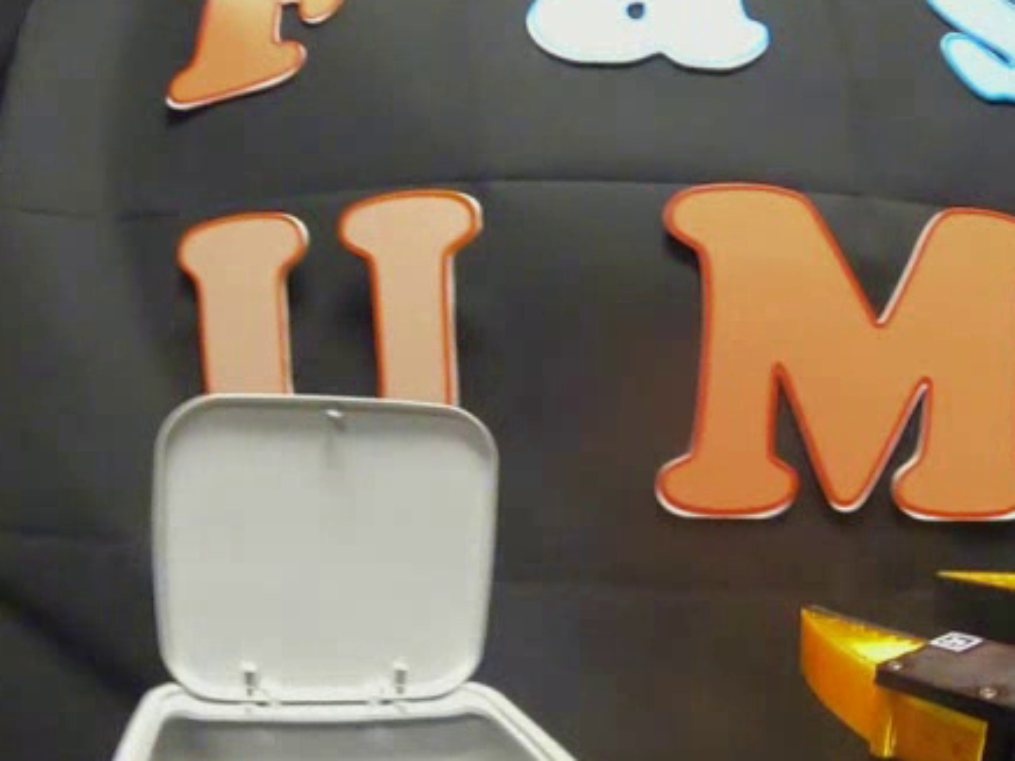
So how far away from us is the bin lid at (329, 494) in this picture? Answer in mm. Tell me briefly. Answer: The bin lid at (329, 494) sits 442 mm from the camera.
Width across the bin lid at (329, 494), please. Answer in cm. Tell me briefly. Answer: Width-wise, the bin lid at (329, 494) comes in at 20.9 cm.
